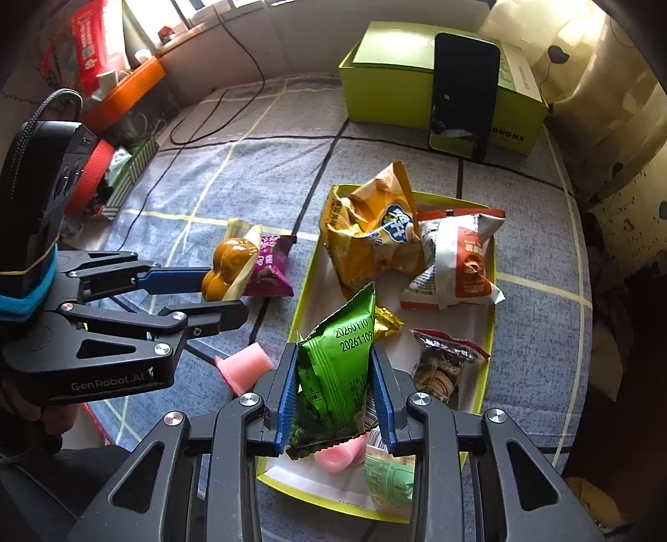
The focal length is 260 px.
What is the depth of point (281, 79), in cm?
39.6
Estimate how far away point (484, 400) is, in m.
0.175
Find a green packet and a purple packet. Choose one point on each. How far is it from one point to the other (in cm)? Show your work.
Green packet: at (332, 358), depth: about 10.5 cm
Purple packet: at (267, 281), depth: about 22.5 cm
Gap in the image plane: about 6.8 cm
Depth gap = 22.5 - 10.5 = 12.0 cm
Distance = sqrt(gap in the image plane^2 + depth gap^2) = sqrt(6.8^2 + 12.0^2) = 13.8 cm
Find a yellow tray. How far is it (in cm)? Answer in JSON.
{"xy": [344, 492], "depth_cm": 16.8}
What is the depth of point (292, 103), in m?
0.374
